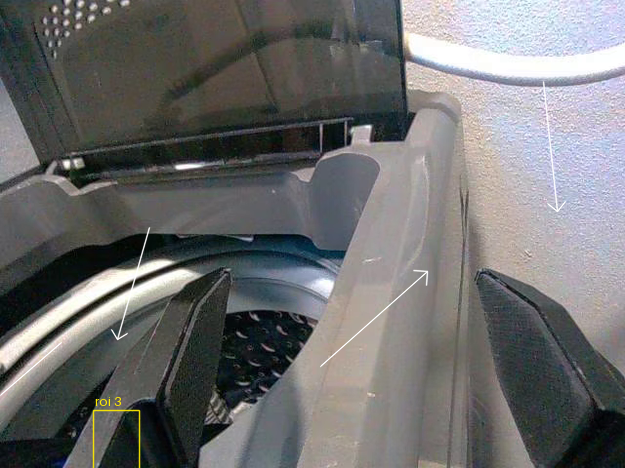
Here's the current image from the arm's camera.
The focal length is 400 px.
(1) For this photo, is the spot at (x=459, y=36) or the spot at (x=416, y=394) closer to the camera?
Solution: the spot at (x=416, y=394)
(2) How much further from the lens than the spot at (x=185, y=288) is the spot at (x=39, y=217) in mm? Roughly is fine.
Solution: 347 mm
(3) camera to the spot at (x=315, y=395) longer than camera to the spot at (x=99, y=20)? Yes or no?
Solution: no
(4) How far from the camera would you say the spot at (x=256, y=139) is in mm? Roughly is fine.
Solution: 336 mm
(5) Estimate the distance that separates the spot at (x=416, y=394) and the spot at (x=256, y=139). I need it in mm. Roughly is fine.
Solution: 264 mm
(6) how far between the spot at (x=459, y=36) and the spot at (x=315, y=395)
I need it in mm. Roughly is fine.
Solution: 383 mm
